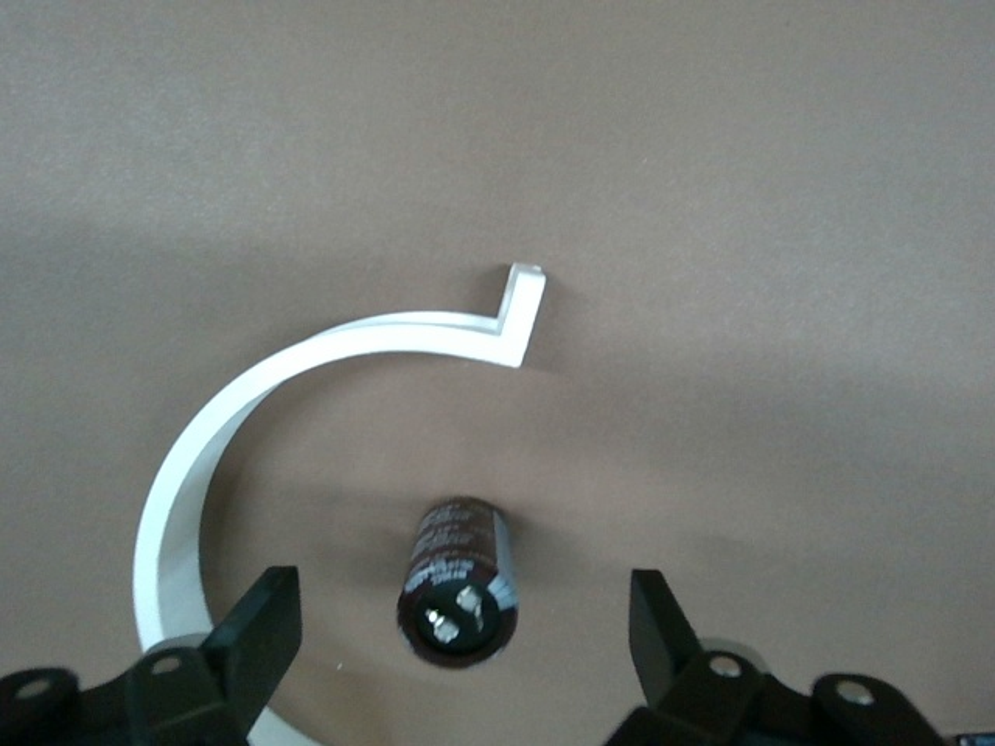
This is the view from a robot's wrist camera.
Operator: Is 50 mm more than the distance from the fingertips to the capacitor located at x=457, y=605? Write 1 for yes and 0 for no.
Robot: 1
